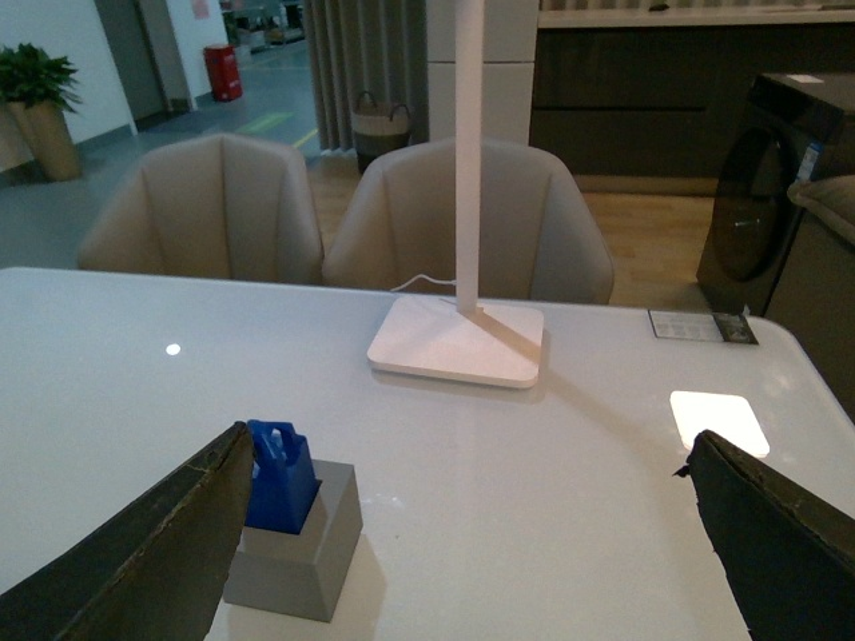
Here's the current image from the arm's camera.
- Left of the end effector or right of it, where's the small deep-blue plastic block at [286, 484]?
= left
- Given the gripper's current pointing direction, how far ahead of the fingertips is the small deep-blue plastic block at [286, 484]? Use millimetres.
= 171
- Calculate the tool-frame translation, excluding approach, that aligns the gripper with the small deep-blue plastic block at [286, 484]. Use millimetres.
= left 100, down 191
